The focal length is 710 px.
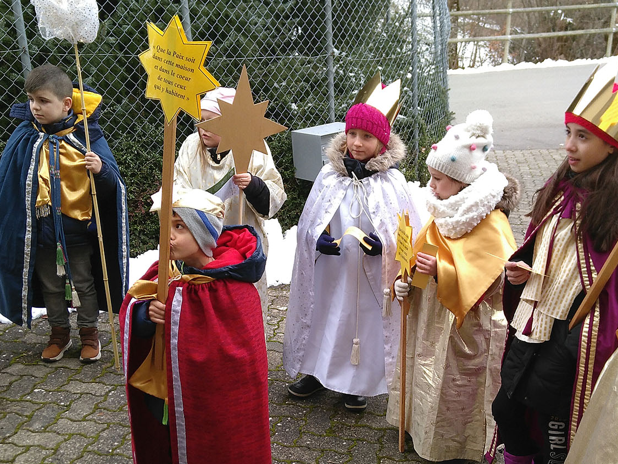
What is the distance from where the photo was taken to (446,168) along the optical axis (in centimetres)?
304

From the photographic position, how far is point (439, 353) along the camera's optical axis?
126 inches

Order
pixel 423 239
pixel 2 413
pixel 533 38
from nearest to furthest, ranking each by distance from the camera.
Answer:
pixel 423 239 < pixel 2 413 < pixel 533 38

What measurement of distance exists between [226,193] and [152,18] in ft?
9.96

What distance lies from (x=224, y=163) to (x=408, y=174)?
4.19 metres

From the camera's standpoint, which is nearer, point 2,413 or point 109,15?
point 2,413

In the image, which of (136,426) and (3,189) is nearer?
(136,426)

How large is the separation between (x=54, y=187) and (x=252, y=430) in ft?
6.61

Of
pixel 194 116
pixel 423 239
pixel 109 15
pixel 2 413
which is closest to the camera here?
pixel 194 116

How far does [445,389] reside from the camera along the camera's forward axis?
3.20m

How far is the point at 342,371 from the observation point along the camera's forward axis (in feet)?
12.8

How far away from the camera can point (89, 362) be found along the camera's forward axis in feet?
14.9

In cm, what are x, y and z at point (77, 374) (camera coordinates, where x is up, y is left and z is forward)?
(-87, 141, 440)

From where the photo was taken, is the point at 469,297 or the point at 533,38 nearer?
the point at 469,297

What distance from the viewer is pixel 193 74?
2570 mm

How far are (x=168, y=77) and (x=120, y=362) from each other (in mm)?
2432

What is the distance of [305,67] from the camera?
7032 millimetres

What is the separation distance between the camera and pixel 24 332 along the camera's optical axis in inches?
196

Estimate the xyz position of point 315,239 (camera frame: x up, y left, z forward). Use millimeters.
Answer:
(-40, -34, 3826)

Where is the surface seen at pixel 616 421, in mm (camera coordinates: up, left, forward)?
(-593, -961, 2165)

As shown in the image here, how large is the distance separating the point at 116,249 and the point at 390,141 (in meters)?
1.83

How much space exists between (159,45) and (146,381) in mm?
1317

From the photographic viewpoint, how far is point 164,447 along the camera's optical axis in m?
3.13
